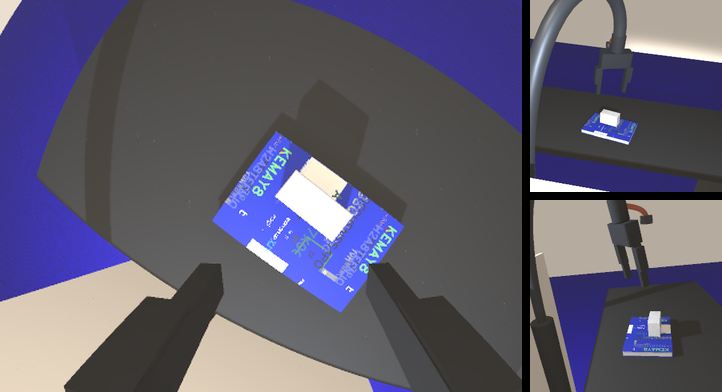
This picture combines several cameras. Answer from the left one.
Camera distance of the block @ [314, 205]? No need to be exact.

28 cm.

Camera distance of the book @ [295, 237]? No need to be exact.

33 cm.

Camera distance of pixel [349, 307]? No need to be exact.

33 cm.

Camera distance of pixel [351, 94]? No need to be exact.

34 cm.

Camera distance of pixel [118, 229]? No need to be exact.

39 cm.

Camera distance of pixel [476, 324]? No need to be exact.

30 cm.

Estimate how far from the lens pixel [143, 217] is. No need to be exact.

38 cm.

